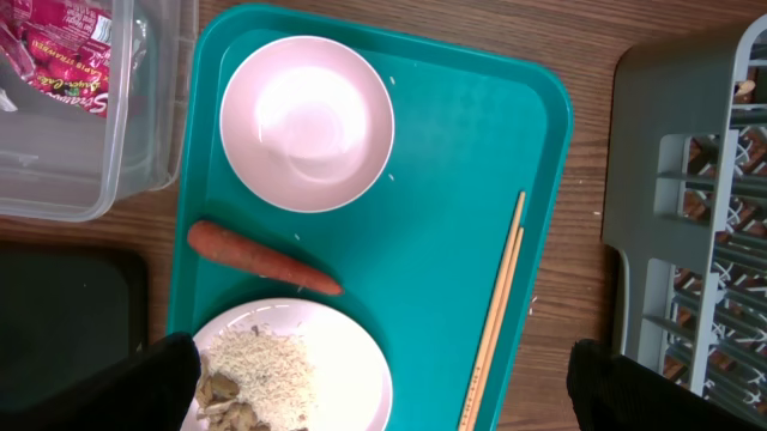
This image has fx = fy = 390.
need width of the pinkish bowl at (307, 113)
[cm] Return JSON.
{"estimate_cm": 12.0}
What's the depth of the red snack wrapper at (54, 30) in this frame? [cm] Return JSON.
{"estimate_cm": 26.7}
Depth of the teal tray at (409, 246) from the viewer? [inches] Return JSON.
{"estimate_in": 13.4}
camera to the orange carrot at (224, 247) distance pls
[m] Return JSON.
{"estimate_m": 0.299}
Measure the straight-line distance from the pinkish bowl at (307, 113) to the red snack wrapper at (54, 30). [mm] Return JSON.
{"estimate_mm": 179}
